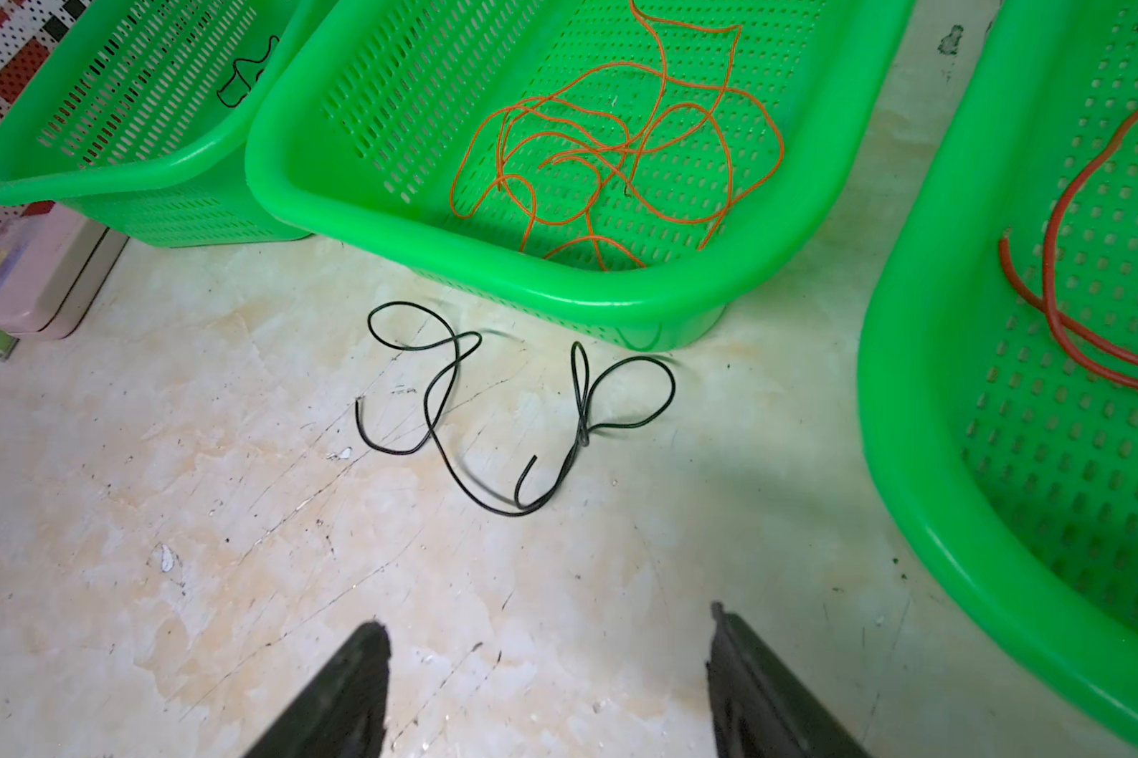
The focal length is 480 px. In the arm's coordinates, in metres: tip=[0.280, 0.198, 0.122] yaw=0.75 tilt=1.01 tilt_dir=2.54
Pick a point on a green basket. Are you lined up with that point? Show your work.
Green basket: at (435, 43)
Going straight down, the gripper lands at: (639, 667)
Gap right in the picture ~ -0.086 m
Gap up in the picture ~ 0.321 m
Picture right, in the arm's axes = (cos(yaw), sin(yaw)) = (cos(0.75), sin(0.75)) = (0.732, 0.682)
Picture up, in the arm's axes = (-sin(yaw), cos(yaw)) = (-0.682, 0.732)
Move = gap right * picture right + gap up * picture up = -0.086 * (0.732, 0.682) + 0.321 * (-0.682, 0.732) = (-0.282, 0.176) m
Target = tip + move = (0.280, 0.198) + (-0.282, 0.176) = (-0.002, 0.374) m
Distance to move = sqrt((-0.282)**2 + 0.176**2) = 0.332 m
Lined up (within 0.02 m)? 0.332 >= 0.02, so no
